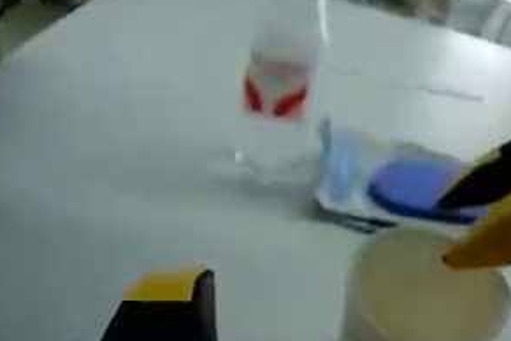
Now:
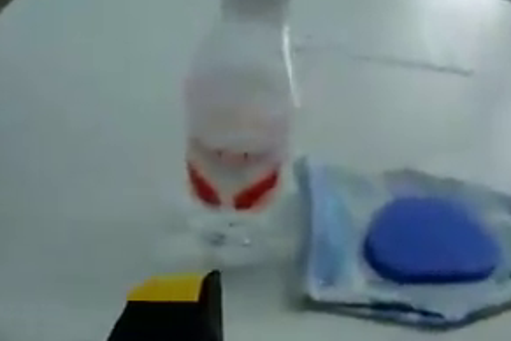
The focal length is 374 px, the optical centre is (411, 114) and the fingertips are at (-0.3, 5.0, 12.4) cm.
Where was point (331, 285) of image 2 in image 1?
[339, 203]
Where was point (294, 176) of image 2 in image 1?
[318, 136]
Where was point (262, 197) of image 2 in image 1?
[295, 108]
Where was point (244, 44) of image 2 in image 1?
[291, 8]
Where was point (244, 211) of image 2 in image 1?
[280, 118]
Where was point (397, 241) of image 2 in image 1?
[398, 185]
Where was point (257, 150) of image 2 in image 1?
[300, 63]
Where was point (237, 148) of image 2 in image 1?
[285, 62]
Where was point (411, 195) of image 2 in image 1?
[413, 159]
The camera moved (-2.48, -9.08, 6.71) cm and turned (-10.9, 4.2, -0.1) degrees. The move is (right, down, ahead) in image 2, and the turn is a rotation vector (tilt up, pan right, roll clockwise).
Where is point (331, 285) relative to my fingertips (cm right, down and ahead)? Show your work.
Same point in image 1: (339, 203)
Lens distortion: too large to triangulate
Depth ~ 21.0 cm
Right of the camera ~ -5.0 cm
Down from the camera ~ 10.5 cm
Offset = (right, down, depth) - fingertips = (-5.0, 10.5, 21.0) - (-0.3, 5.0, 12.4) = (-4.7, 5.5, 8.6) cm
If I closed now, would that point be between the fingertips? no
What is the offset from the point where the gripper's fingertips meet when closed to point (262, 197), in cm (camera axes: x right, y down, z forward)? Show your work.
Same point in image 1: (295, 108)
Lens distortion: significant, but it mostly cancels in the depth
With the camera's turn undone = (295, 108) rotated by (10.9, -4.2, 0.1) degrees = (261, 34)
Shift in y = 34 - 197 = -163 px
Pixels from centre = 34 - 114 = -80 px
Depth = (focal length * move down - pixels from centre * move ahead) / shift = (374 * (-9.08) - (-80) * 6.71) / (-163) = (-3395.92 - (-536.8)) / (-163) = -2859.12 / (-163) = 17.5 cm
Right of the camera ~ -7.6 cm
Down from the camera ~ 4.2 cm
Offset = (right, down, depth) - fingertips = (-7.6, 4.2, 17.5) - (-0.3, 5.0, 12.4) = (-7.3, -0.8, 5.1) cm
If I closed now, would that point be between the fingertips? no
